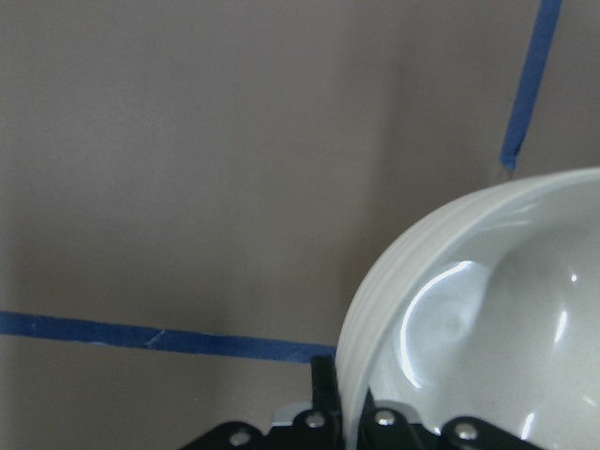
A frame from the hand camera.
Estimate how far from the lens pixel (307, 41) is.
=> approximately 171 millimeters
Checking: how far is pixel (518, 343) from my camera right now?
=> approximately 196 millimeters
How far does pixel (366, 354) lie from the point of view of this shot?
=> approximately 125 millimeters
